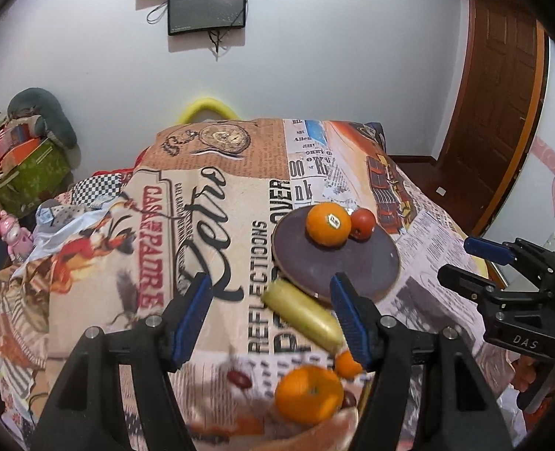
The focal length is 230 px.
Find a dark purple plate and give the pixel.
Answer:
[348, 269]

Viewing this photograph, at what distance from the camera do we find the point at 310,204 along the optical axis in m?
0.412

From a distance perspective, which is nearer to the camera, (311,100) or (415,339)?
(415,339)

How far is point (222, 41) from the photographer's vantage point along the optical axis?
0.877 metres

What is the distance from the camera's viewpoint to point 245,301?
26.6 centimetres

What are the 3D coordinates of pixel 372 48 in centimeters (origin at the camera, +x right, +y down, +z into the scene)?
(63.8, -115.3, 105.0)

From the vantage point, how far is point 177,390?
161 mm

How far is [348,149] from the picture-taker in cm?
52.4

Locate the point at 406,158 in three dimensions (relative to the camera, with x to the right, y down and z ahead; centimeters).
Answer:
(121.7, -62.3, 182.2)

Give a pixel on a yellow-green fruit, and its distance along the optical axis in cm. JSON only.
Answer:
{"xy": [301, 316], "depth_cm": 23.1}

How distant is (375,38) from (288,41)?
61.6cm

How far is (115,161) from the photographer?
1.141 meters

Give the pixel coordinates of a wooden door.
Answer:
(500,102)

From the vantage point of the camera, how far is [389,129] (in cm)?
156.5

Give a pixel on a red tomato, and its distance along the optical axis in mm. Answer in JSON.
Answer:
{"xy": [363, 223], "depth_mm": 329}

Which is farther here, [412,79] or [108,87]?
[412,79]

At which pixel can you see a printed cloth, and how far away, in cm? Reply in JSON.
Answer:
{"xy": [205, 217], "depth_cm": 34.9}

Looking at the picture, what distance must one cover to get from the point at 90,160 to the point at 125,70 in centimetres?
63.9

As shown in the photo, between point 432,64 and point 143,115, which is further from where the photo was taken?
point 432,64

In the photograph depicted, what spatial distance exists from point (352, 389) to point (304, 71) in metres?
1.428

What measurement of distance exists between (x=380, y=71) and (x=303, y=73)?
1.934 ft

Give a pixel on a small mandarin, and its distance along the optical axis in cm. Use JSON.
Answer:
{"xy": [347, 364], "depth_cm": 19.0}

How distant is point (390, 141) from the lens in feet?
5.434
